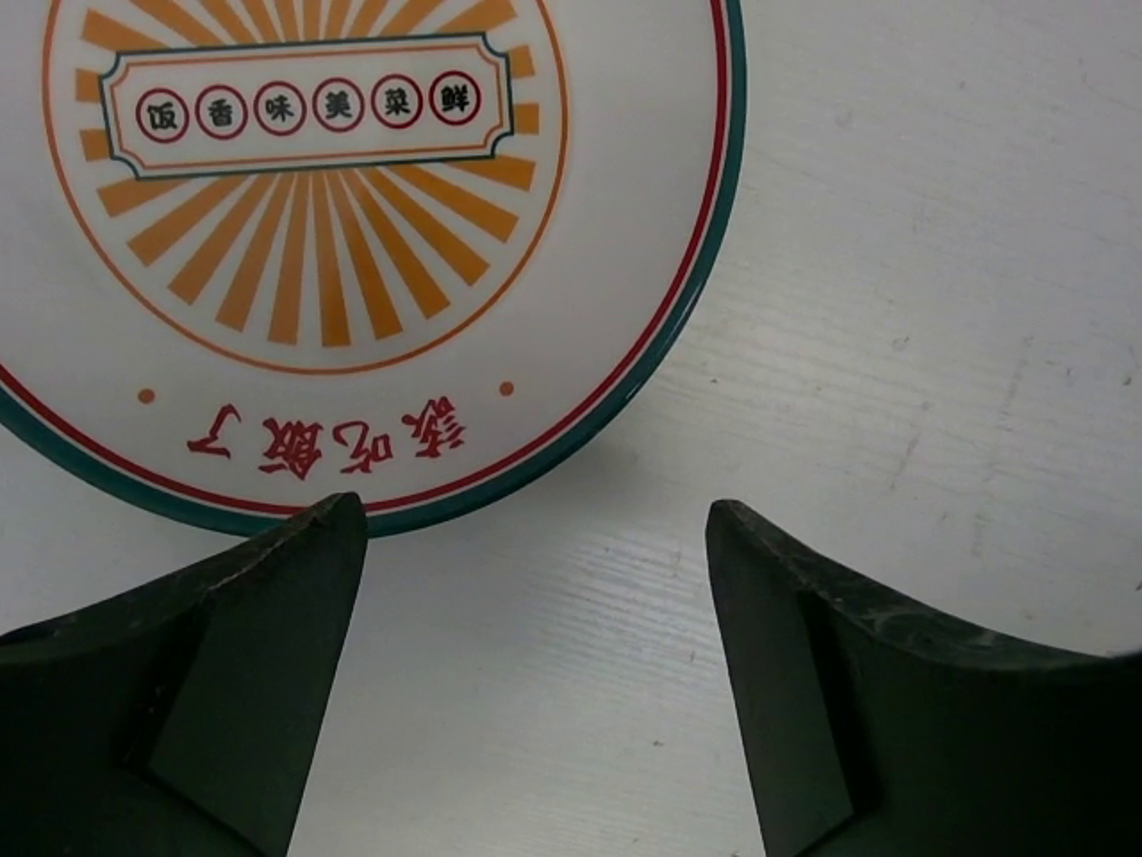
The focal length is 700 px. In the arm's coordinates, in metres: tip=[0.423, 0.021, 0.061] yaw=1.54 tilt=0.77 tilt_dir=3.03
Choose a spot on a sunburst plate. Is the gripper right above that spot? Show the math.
Sunburst plate: pixel (320, 232)
Spot straight below the gripper: (529, 494)
Gap right in the picture ≈ -0.052 m
Gap up in the picture ≈ 0.064 m
Picture right, in the arm's axes = (cos(yaw), sin(yaw)) = (cos(1.54), sin(1.54)) = (0.031, 1.000)
Picture up, in the arm's axes = (-sin(yaw), cos(yaw)) = (-1.000, 0.031)
Move = gap right · picture right + gap up · picture up = -0.052 · (0.031, 1.000) + 0.064 · (-1.000, 0.031) = (-0.066, -0.050) m
New position = tip + move = (0.423, 0.021) + (-0.066, -0.050) = (0.357, -0.029) m
Distance to move = √((-0.066)² + (-0.050)²) = 0.083 m
Lined up (within 0.02 m)? 0.083 ≥ 0.02, so no
